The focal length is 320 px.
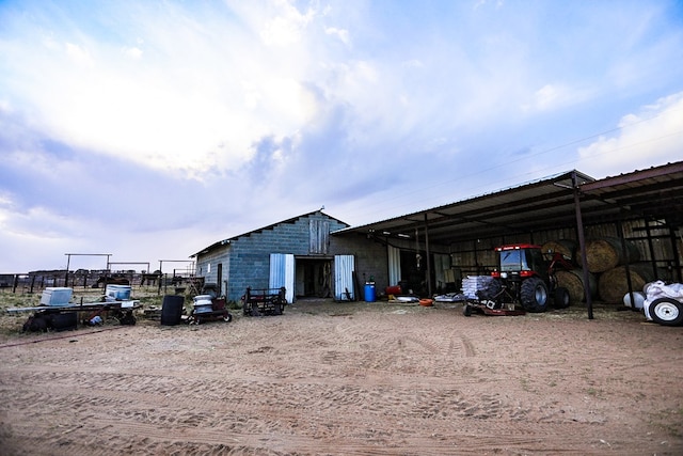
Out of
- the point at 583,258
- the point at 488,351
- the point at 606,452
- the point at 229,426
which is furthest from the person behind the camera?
the point at 583,258

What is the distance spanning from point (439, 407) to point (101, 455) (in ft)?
9.02

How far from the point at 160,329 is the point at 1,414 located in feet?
17.2

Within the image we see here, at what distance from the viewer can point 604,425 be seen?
8.39 ft

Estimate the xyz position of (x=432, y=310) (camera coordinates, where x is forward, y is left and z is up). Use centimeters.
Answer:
(1089, -310, -279)

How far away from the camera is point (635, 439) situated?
2.33 metres

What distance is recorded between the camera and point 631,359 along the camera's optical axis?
167 inches

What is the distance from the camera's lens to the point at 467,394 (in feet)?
10.9

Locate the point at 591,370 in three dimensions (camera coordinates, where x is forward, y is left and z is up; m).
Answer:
(3.88, -3.03, -1.72)

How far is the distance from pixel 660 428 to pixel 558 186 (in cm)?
774

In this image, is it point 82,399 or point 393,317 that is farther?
point 393,317

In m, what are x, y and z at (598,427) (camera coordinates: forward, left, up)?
(2.53, -2.02, -1.57)

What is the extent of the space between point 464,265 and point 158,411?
1853 cm

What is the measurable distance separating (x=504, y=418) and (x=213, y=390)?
9.66ft

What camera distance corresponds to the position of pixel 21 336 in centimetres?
689

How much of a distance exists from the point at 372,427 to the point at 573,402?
196cm

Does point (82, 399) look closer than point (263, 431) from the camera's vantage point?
No

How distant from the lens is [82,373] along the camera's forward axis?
14.1 feet

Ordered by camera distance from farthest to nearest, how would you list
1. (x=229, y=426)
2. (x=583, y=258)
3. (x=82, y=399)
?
(x=583, y=258)
(x=82, y=399)
(x=229, y=426)

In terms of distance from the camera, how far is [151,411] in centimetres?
305

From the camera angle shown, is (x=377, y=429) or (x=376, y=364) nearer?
(x=377, y=429)

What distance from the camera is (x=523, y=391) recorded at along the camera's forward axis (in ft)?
10.9

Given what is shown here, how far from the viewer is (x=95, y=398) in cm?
339
